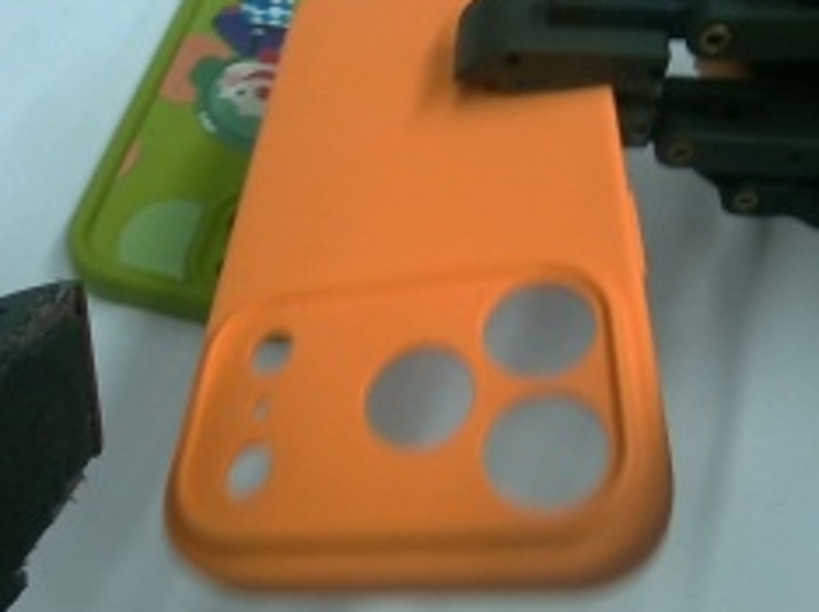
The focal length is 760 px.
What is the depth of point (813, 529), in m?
0.217
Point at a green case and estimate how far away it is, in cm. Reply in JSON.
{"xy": [155, 215], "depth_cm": 21.6}
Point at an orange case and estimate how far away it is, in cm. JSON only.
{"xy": [439, 215], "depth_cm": 12.9}
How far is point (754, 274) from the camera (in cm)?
25.7
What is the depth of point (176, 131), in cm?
23.2
